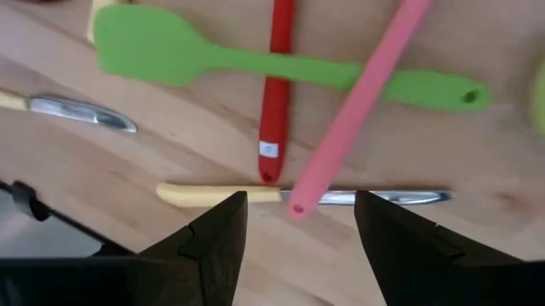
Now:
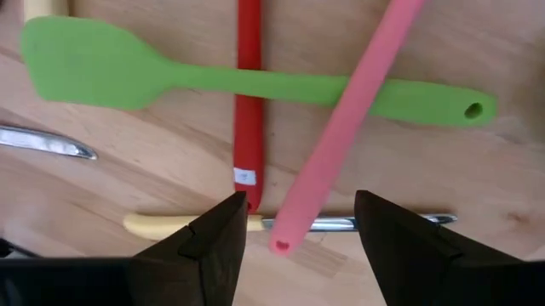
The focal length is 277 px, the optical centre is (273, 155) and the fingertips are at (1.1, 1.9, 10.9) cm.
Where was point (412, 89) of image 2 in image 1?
[418, 76]
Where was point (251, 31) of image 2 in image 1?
[284, 19]
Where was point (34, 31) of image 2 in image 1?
[105, 17]
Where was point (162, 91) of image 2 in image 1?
[204, 70]
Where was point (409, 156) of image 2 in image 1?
[413, 137]
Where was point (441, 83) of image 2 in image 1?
[443, 72]
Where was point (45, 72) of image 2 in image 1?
[110, 51]
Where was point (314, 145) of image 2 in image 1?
[329, 126]
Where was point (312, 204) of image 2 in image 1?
[322, 181]
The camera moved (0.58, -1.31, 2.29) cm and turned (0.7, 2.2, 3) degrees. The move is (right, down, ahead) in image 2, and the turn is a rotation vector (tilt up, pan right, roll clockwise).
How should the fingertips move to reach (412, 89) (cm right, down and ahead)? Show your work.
Same point in image 1: (418, 76)
Lens distortion: small
Without the rotation = (418, 76) rotated by (-0.7, -2.2, -3) degrees = (400, 74)
Shift in y = 74 - 89 = -15 px
Pixels from centre = 74 - 155 = -81 px
Depth = (focal length · move down - pixels from centre · move ahead) / shift = (277 · (-1.31) - (-81) · 2.29) / (-15) = (-362.87 - (-185.49)) / (-15) = -177.38 / (-15) = 11.8 cm
Right of the camera = (x - centre x) · depth / focal length = (412 - 273) · 11.8 / 277 = 5.9 cm
Down from the camera = (y - centre y) · depth / focal length = (89 - 155) · 11.8 / 277 = -2.8 cm
Offset = (right, down, depth) - fingertips = (5.9, -2.8, 11.8) - (1.1, 1.9, 10.9) = (4.8, -4.7, 0.9) cm
If I closed now, would that point be between the fingertips? no
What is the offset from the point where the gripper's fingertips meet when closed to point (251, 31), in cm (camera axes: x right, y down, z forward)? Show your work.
Same point in image 1: (284, 19)
Lens distortion: small
Without the rotation = (284, 19) rotated by (-0.7, -2.2, -3) degrees = (266, 23)
Shift in x = 266 - 251 = 15 px
Pixels from centre = 266 - 273 = -7 px
Depth = (focal length · move right - pixels from centre · move ahead) / shift = (277 · 0.58 - (-7) · 2.29) / 15 = (160.66 - (-16.03)) / 15 = 176.69 / 15 = 11.8 cm
Right of the camera = (x - centre x) · depth / focal length = (251 - 273) · 11.8 / 277 = -0.9 cm
Down from the camera = (y - centre y) · depth / focal length = (31 - 155) · 11.8 / 277 = -5.3 cm
Offset = (right, down, depth) - fingertips = (-0.9, -5.3, 11.8) - (1.1, 1.9, 10.9) = (-2.0, -7.2, 0.9) cm
If I closed now, would that point be between the fingertips? no
